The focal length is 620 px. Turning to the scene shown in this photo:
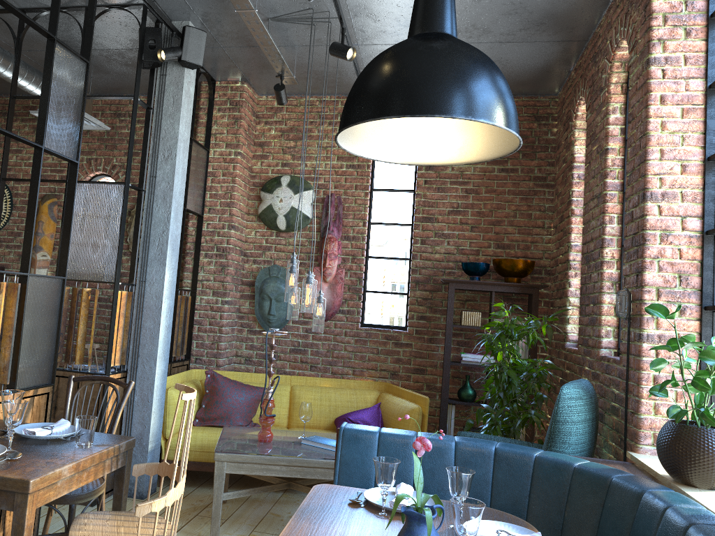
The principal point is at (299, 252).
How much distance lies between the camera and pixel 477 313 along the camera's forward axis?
16.1ft

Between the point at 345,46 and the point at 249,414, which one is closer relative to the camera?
the point at 345,46

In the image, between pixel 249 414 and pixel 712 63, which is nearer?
pixel 712 63

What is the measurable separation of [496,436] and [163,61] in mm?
3225

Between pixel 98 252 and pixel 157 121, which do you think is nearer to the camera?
pixel 98 252

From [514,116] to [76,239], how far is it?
3245 mm

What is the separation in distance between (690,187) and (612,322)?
0.98 metres

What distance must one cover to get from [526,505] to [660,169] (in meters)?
1.65

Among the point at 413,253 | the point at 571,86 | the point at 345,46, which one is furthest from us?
the point at 413,253

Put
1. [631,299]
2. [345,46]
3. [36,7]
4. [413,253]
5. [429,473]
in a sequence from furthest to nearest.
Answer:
1. [413,253]
2. [36,7]
3. [345,46]
4. [631,299]
5. [429,473]

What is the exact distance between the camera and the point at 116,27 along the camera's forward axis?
4.59 metres

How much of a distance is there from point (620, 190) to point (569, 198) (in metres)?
0.97

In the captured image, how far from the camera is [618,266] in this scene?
3543 millimetres

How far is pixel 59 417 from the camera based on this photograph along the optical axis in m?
4.01

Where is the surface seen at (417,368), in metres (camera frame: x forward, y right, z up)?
(5.28, 1.02, -1.00)

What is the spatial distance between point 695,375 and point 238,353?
389 centimetres

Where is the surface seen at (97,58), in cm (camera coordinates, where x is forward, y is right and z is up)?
(522, -172, 165)

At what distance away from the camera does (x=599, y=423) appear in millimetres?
3420

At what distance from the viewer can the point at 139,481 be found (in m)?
4.12

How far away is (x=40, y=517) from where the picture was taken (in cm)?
366

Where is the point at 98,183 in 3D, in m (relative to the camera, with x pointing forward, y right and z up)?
(4.13, -1.35, 0.46)

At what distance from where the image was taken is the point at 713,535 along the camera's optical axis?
5.64ft

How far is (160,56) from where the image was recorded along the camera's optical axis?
417 centimetres
